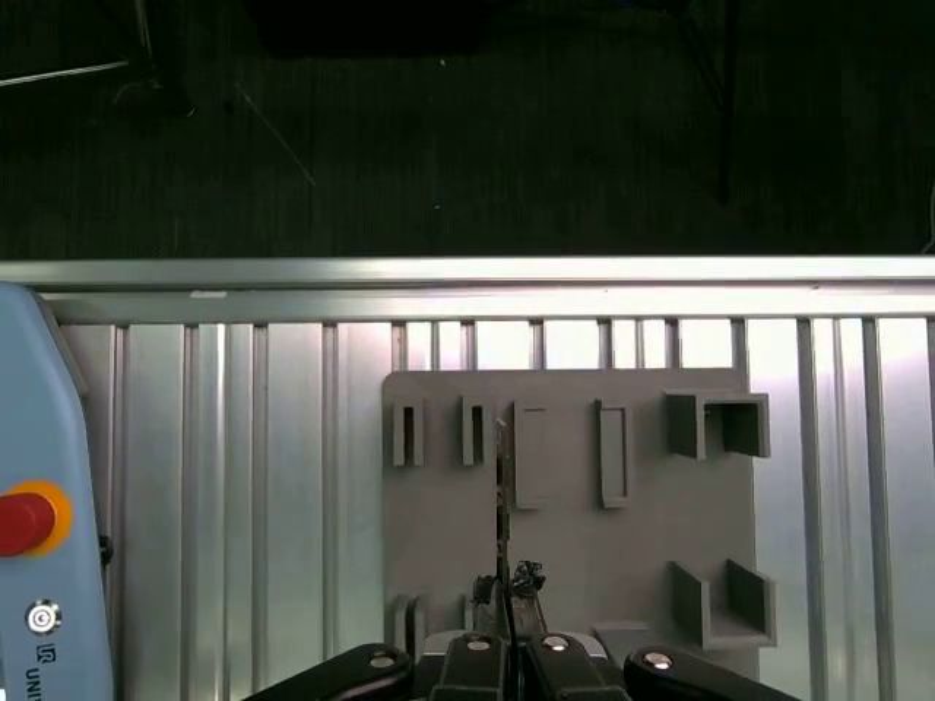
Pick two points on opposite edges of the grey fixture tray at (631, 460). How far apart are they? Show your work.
True span ≈ 20.7 cm
Opposite edges: (384, 522), (753, 522)
Span in pixels = 753 − 384 = 369 px
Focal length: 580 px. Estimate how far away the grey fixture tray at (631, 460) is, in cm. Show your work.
Distance from the camera = focal length × true span ÷ span in pixels = 580 × 20.7 ÷ 369 = 32.5 cm
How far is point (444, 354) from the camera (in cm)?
32.9
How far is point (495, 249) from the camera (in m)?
1.12
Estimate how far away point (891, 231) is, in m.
1.15
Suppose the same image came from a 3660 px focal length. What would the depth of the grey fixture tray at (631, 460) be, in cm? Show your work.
Distance from the camera = focal length × true span ÷ span in pixels = 3660 × 20.7 ÷ 369 = 205.3 cm
